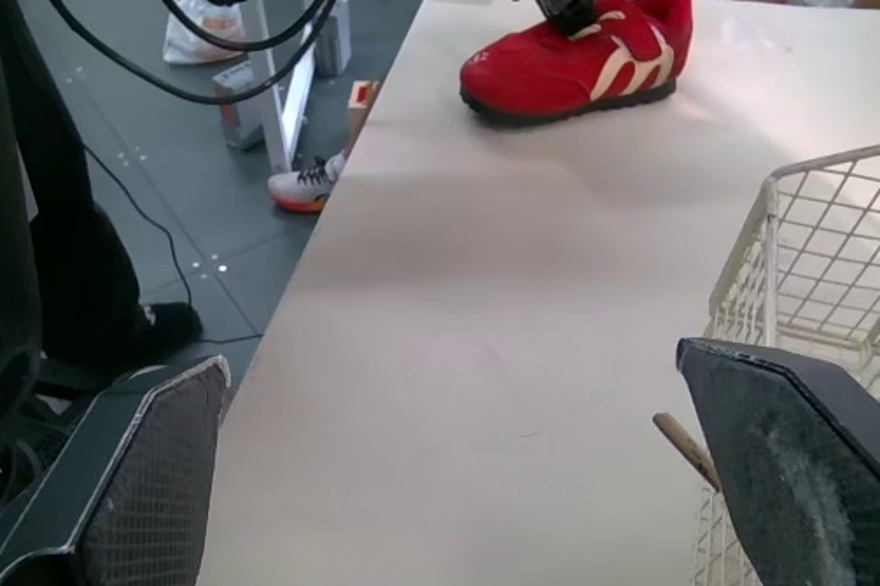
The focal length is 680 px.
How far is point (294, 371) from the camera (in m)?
0.334
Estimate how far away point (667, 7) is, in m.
0.438
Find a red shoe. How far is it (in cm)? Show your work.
Pixel: (537, 74)
Endpoints: (460, 80), (690, 36)
Size in the image = √((690 - 460)² + (80 - 36)²) = 234 px
Real size ≈ 15.3 cm
Depth = focal length × real size / size in the image = 680 × 15.3 / 234 = 44.5 cm
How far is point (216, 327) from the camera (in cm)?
127.1
